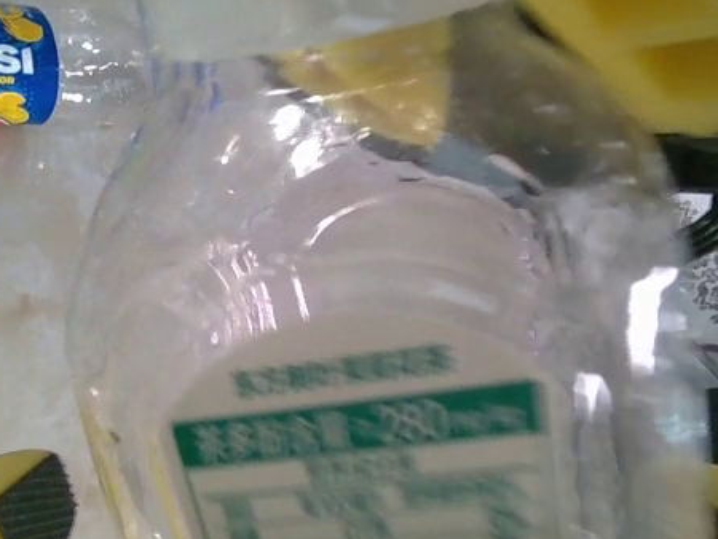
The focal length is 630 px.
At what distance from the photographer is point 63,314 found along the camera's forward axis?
0.295 meters

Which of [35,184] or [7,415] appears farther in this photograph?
[35,184]

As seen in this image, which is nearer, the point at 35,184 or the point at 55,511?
the point at 55,511

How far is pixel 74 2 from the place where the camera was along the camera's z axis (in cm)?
38.7

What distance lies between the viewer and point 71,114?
1.143 ft

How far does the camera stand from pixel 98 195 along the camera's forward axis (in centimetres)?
33.7

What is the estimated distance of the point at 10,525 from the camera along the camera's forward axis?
0.079 meters

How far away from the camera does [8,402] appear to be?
264mm

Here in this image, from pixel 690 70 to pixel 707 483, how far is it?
5.4 cm

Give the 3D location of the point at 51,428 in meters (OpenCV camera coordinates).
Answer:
(-0.133, 0.069, 0.270)

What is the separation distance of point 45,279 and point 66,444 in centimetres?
7.9

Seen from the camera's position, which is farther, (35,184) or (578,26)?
(35,184)

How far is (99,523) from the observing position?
0.264 meters

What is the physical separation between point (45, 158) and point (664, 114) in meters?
0.332

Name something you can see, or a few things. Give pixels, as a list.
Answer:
- green-print label (361,501)

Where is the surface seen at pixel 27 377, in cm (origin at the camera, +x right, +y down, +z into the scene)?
(-14.6, 4.7, 27.3)

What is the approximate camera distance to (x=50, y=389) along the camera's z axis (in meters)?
0.276

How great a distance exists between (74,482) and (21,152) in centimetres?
16.9
